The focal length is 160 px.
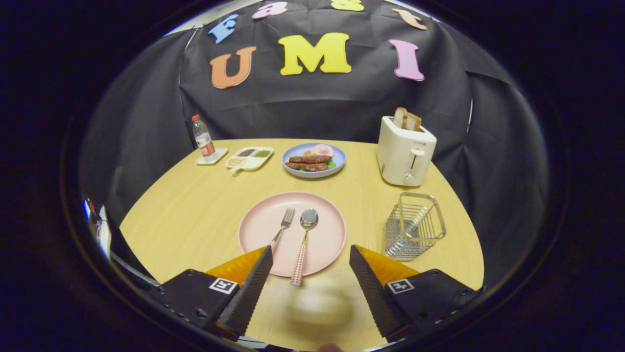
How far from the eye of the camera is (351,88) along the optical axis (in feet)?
1.972

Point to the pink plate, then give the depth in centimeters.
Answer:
(259, 230), 27.2 centimeters

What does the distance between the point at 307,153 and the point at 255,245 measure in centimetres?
38.1

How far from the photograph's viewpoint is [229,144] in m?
0.684

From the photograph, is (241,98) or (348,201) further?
(241,98)

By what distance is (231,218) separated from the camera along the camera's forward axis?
301mm

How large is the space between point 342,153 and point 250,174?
30.5 centimetres

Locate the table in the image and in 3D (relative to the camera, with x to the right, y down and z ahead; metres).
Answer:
[195,210], at (-0.315, 0.093, 0.309)

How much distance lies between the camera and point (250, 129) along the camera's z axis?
782 mm

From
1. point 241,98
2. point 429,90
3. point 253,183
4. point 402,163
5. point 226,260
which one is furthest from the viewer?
point 241,98

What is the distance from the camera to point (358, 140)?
757 mm

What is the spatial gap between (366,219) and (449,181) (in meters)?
0.866

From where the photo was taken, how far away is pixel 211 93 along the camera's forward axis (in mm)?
638

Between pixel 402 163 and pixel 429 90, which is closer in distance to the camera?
pixel 402 163

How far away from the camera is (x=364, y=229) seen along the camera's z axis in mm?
281

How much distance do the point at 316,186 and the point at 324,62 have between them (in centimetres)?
66.5

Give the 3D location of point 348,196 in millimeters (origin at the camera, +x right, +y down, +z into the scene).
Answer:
(75, 48, 368)

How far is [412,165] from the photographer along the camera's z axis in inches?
13.20

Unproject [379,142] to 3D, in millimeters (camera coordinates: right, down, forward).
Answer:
(211, -142, 488)
